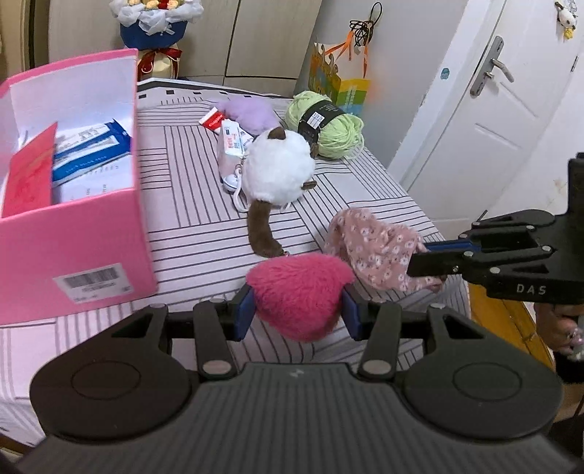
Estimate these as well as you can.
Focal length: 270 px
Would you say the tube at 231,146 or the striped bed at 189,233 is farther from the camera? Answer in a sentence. The tube is farther.
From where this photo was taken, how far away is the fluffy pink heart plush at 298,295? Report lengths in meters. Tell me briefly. 0.138 m.
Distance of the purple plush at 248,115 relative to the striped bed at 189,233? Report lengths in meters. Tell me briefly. Roughly 0.201 m.
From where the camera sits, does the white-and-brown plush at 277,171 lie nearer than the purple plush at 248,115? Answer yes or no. Yes.
